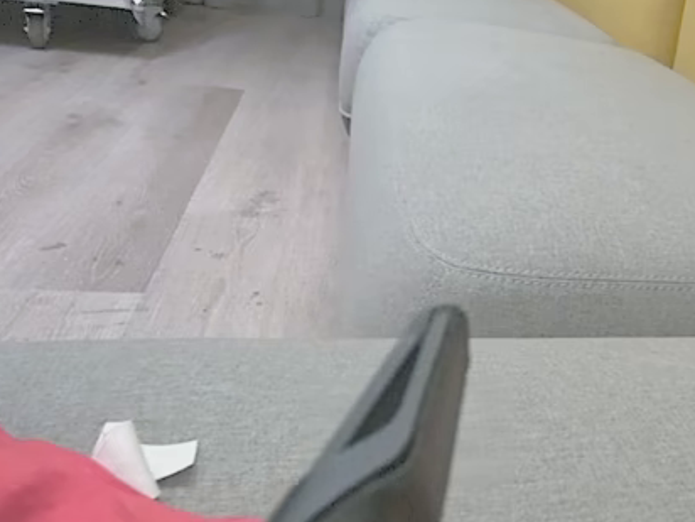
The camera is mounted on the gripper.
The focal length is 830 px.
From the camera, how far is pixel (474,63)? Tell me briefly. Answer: Looks like 109.6 centimeters.
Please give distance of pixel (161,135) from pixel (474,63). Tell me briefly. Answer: approx 96.1 centimeters
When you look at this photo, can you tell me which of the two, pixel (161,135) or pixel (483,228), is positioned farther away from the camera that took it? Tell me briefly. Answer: The farther one is pixel (161,135).
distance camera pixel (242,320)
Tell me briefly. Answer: I'd say 118.4 centimeters.
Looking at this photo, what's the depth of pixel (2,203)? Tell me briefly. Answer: 152.5 centimeters, roughly.
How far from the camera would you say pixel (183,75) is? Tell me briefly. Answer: Around 237.8 centimeters.
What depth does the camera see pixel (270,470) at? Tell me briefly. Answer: I'd say 30.3 centimeters.
